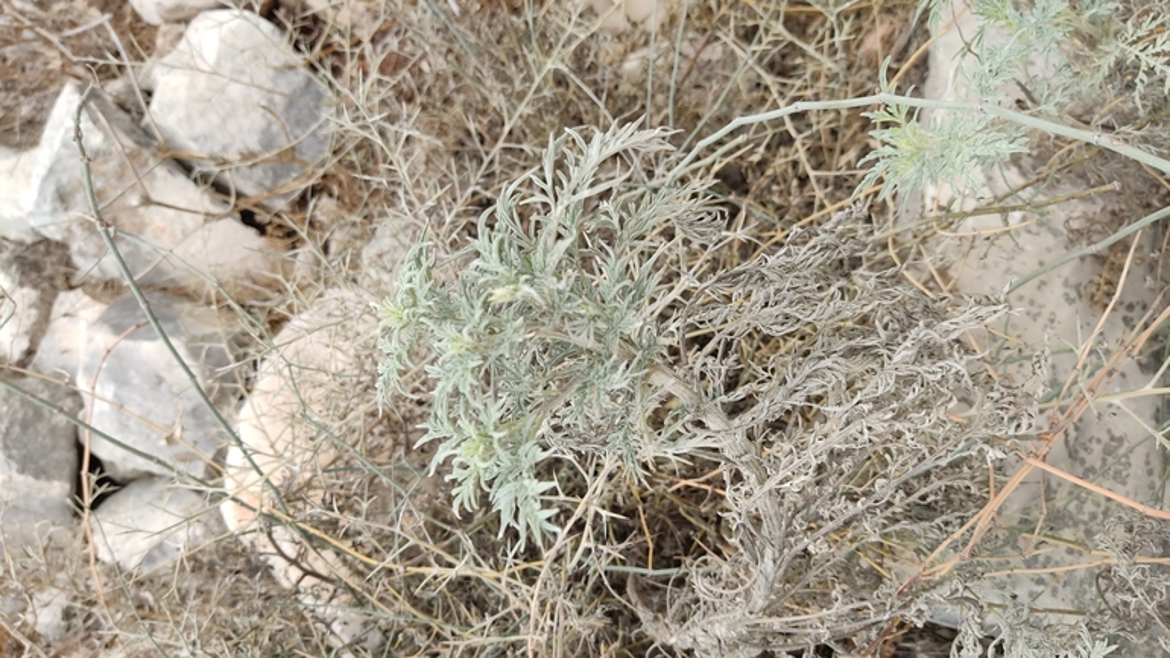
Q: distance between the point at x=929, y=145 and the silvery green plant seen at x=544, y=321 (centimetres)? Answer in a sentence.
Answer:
The 3D distance between the point at x=929, y=145 and the silvery green plant seen at x=544, y=321 comes to 25.8 cm.
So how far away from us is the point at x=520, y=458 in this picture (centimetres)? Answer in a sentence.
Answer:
The distance from the camera to the point at x=520, y=458 is 54.2 cm.
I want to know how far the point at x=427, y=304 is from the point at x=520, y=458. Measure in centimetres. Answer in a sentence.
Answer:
A straight line from the point at x=427, y=304 to the point at x=520, y=458 would be 9.7 cm long.
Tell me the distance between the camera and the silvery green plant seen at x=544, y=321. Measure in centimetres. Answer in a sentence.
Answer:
In this image, the depth of the silvery green plant seen at x=544, y=321 is roughly 57.1 cm.
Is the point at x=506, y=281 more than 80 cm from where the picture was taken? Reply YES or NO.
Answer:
NO
